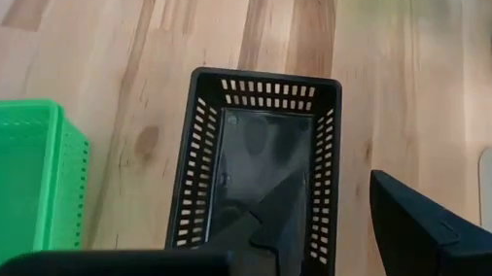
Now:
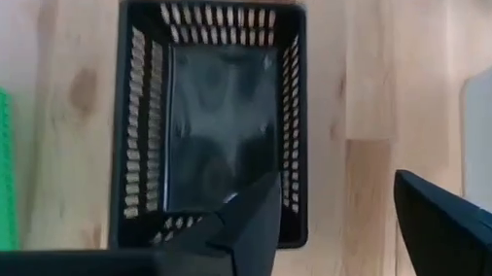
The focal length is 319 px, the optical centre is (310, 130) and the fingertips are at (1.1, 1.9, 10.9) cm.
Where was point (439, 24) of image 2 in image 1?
[458, 98]
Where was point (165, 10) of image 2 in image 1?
[224, 80]
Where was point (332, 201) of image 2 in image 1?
[356, 256]
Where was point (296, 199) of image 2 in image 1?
[324, 251]
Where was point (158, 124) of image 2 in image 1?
[207, 174]
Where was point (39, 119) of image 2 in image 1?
[109, 165]
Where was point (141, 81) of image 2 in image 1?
[198, 136]
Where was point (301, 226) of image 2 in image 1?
out of view
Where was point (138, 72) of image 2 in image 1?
[197, 129]
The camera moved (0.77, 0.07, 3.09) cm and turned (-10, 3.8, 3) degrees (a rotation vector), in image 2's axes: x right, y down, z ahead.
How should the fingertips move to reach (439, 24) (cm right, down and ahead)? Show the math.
In image 1: (458, 98)
Lens distortion: small
With the camera's turn undone = (458, 98) rotated by (10, -3.8, -3) degrees = (434, 35)
Shift in y = 35 - 24 = 11 px
Pixels from centre = 35 - 130 = -95 px
Depth = (focal length * move down - pixels from centre * move ahead) / shift = (319 * 0.07 - (-95) * 3.09) / 11 = (22.33 - (-293.55)) / 11 = 315.88 / 11 = 28.7 cm
Right of the camera = (x - centre x) * depth / focal length = (439 - 310) * 28.7 / 319 = 11.6 cm
Down from the camera = (y - centre y) * depth / focal length = (24 - 130) * 28.7 / 319 = -9.5 cm
Offset = (right, down, depth) - fingertips = (11.6, -9.5, 28.7) - (1.1, 1.9, 10.9) = (10.5, -11.4, 17.8) cm
Between the fingers? no
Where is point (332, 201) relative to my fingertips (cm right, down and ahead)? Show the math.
In image 1: (356, 256)
Lens distortion: small
With the camera's turn undone = (356, 256) rotated by (10, -3.8, -3) degrees = (338, 193)
Shift in y = 193 - 201 = -8 px, too small to triangulate
Depth by eye ~ 25.2 cm
Right of the camera = (x - centre x) * depth / focal length = (332 - 310) * 25.2 / 319 = 1.7 cm
Down from the camera = (y - centre y) * depth / focal length = (201 - 130) * 25.2 / 319 = 5.6 cm
Offset = (right, down, depth) - fingertips = (1.7, 5.6, 25.2) - (1.1, 1.9, 10.9) = (0.6, 3.7, 14.3) cm
Between the fingers? no
